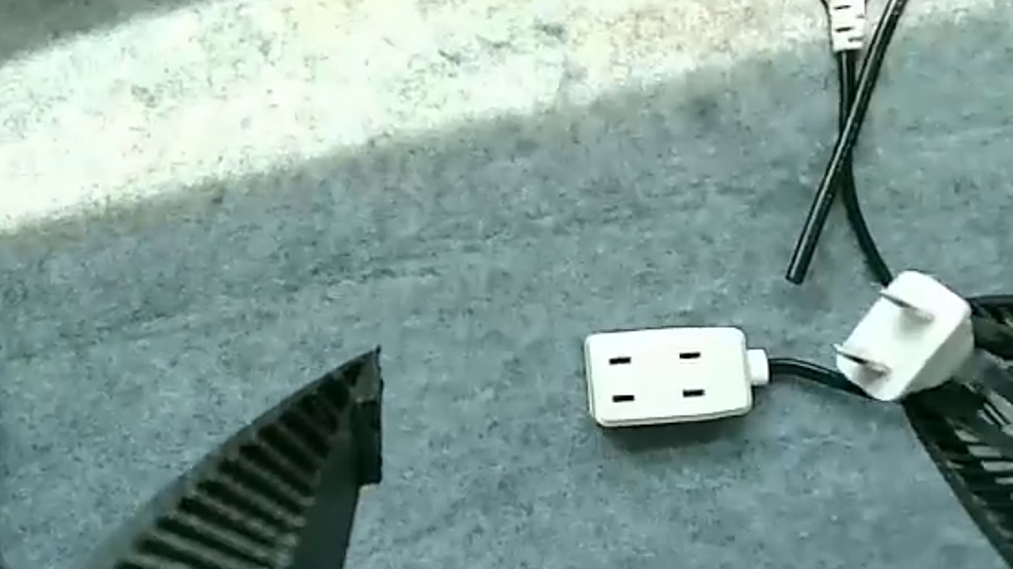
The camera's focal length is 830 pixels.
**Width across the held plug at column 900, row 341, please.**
0.024 meters

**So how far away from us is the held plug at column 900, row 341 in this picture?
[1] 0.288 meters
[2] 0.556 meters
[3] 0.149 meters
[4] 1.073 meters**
[3] 0.149 meters

